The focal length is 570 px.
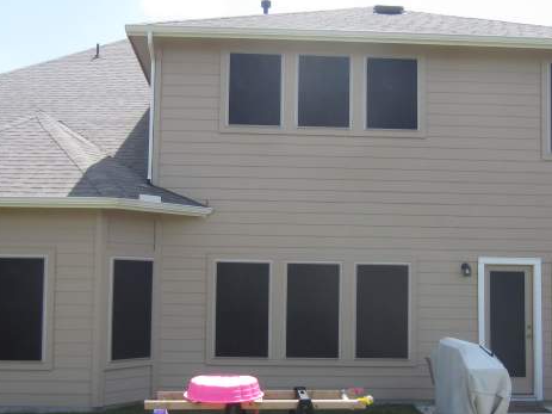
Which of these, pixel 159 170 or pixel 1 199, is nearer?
pixel 1 199

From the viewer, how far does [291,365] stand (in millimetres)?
8264

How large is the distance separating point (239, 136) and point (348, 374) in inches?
152

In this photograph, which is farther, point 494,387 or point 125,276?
point 125,276

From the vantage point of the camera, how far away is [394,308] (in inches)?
333

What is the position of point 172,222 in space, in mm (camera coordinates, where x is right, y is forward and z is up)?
(-1530, 8348, -234)

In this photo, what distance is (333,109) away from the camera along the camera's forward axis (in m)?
8.76

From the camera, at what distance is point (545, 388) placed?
8.47 metres

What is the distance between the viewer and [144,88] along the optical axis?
11391 millimetres

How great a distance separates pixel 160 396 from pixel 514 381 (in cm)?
542

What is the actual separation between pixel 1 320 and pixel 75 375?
1216 millimetres

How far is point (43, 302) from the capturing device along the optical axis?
7.40 meters

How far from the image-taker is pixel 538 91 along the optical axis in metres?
8.93

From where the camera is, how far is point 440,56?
8.91 meters

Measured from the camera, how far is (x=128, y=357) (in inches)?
305

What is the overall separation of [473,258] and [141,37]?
5967 mm

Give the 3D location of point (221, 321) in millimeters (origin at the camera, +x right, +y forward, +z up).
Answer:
(-810, 8270, -1682)

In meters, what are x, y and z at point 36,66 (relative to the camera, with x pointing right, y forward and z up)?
(-5.12, 12.22, 2.99)

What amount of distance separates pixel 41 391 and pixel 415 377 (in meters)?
5.26

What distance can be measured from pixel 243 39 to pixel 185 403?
5336mm

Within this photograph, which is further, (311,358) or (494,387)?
(311,358)
